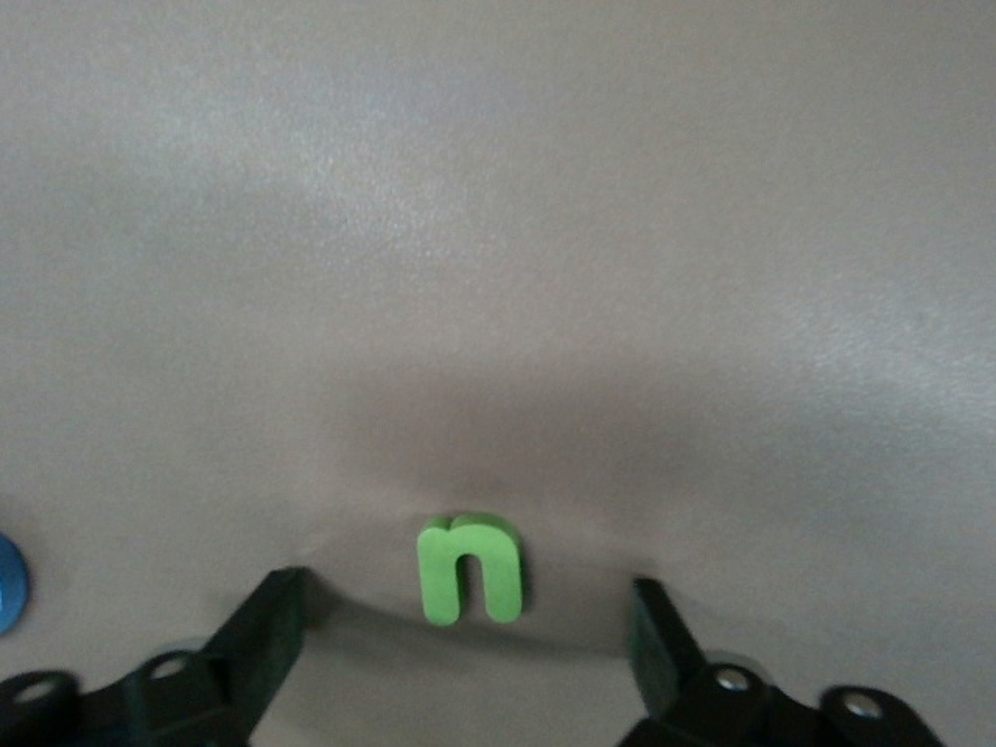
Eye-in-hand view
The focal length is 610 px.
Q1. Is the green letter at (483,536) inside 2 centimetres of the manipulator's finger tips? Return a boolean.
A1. False

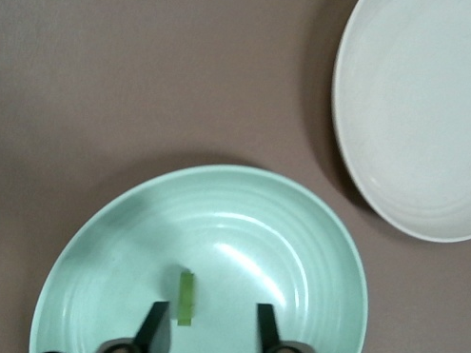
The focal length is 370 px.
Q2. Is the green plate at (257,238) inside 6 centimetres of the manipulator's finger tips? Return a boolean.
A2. False

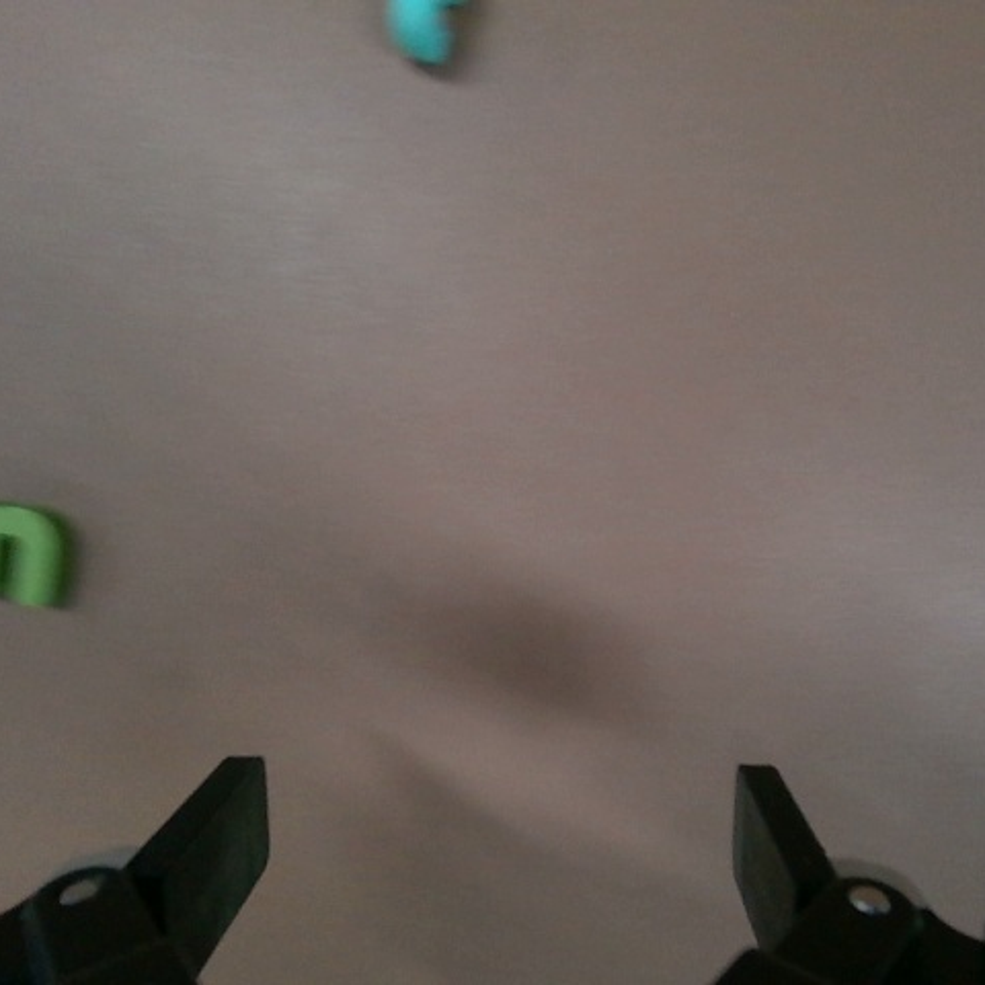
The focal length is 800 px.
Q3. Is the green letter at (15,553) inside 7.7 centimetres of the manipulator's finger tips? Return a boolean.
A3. False

